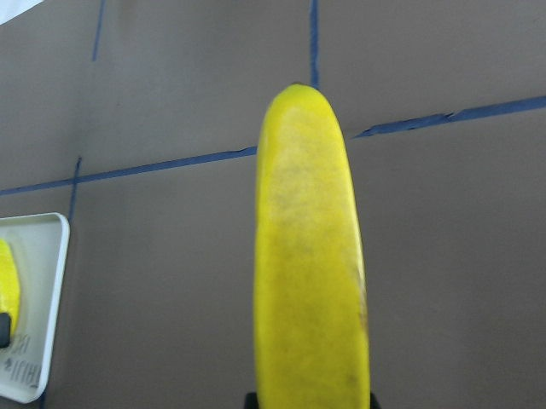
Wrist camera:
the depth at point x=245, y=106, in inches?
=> 18.4 inches
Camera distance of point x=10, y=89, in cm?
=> 78.4 centimeters
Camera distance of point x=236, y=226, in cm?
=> 43.7 centimeters
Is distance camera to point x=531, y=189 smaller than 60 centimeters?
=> Yes
